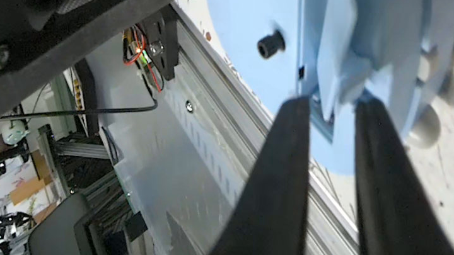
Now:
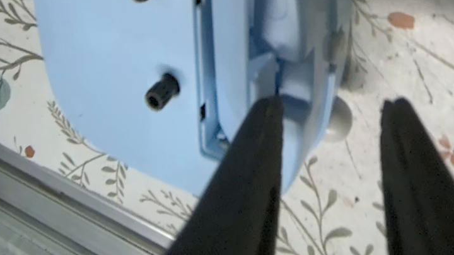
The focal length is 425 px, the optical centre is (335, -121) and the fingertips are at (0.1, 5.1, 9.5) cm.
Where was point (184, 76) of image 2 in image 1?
[288, 38]
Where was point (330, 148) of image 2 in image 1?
[423, 146]
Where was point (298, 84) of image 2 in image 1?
[378, 85]
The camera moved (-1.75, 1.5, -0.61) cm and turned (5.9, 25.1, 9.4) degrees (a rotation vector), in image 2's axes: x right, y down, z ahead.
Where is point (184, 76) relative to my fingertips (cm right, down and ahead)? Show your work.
In image 1: (288, 38)
Lens distortion: small
With the camera's turn undone = (288, 38) rotated by (-5.9, -25.1, -9.4) degrees = (107, 144)
Shift in x = 107 - 184 = -77 px
Pixels from centre = 107 - 335 = -228 px
Depth = (focal length * move right - pixels from centre * move ahead) / shift = (425 * (-1.75) - (-228) * (-0.61)) / (-77) = (-743.75 - 139.08) / (-77) = -882.83 / (-77) = 11.5 cm
Right of the camera ≈ -4.1 cm
Down from the camera ≈ 5.0 cm
From the fingertips = (right, down, depth) - fingertips = (-4.1, 5.0, 11.5) - (0.1, 5.1, 9.5) = (-4.2, -0.1, 2.0) cm
Would closing now pinch that exact spot? no
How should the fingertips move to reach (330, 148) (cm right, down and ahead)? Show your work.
In image 1: (423, 146)
Lens distortion: small
With the camera's turn undone = (423, 146) rotated by (-5.9, -25.1, -9.4) degrees = (283, 203)
Shift in y = 203 - 148 = 55 px
Pixels from centre = 203 - (-121) = 324 px
Depth = (focal length * move down - pixels from centre * move ahead) / shift = (425 * 1.5 - 324 * (-0.61)) / 55 = (637.5 - (-197.64)) / 55 = 835.14 / 55 = 15.2 cm
Right of the camera ≈ -0.2 cm
Down from the camera ≈ 9.0 cm
From the fingertips = (right, down, depth) - fingertips = (-0.2, 9.0, 15.2) - (0.1, 5.1, 9.5) = (-0.3, 3.9, 5.7) cm
Would closing now pinch that exact spot? no
